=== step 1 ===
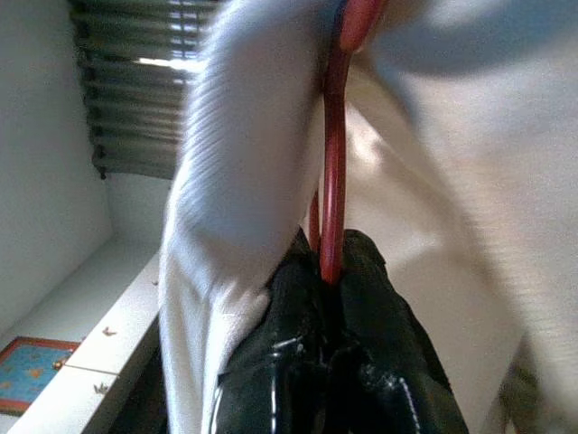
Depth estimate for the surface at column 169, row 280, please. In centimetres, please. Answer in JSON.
{"value_cm": 7.2}

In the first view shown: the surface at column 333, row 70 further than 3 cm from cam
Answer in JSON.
{"value": true}

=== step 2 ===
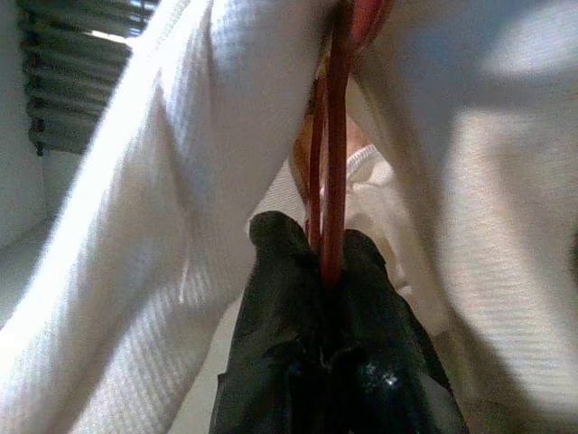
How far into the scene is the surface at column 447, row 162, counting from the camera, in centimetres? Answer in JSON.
{"value_cm": 8.2}

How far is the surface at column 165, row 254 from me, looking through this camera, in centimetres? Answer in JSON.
{"value_cm": 6.4}

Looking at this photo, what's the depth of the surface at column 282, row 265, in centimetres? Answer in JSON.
{"value_cm": 7.2}

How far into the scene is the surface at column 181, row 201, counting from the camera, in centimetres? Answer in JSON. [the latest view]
{"value_cm": 6.4}

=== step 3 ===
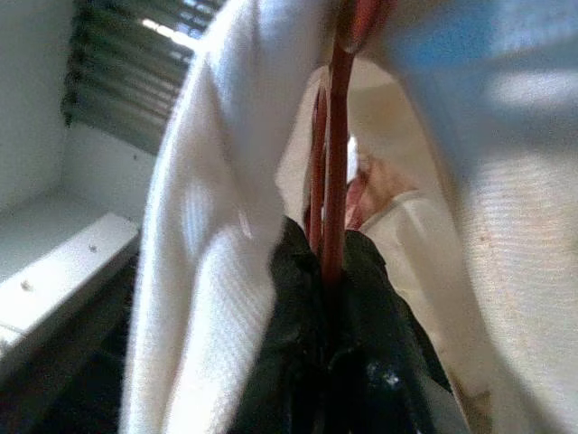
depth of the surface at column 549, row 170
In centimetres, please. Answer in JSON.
{"value_cm": 7.4}

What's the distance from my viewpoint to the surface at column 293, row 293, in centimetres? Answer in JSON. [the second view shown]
{"value_cm": 6.6}

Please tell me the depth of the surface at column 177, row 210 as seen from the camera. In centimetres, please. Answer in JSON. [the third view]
{"value_cm": 6.3}

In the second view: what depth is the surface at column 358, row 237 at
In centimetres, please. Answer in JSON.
{"value_cm": 7.9}

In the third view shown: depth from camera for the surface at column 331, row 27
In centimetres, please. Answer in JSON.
{"value_cm": 6.7}

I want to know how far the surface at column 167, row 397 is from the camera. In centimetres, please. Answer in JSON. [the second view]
{"value_cm": 6.3}

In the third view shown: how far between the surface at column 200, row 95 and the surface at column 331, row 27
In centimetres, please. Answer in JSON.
{"value_cm": 2.7}

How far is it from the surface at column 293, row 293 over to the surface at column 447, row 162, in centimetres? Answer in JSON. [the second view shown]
{"value_cm": 4.6}

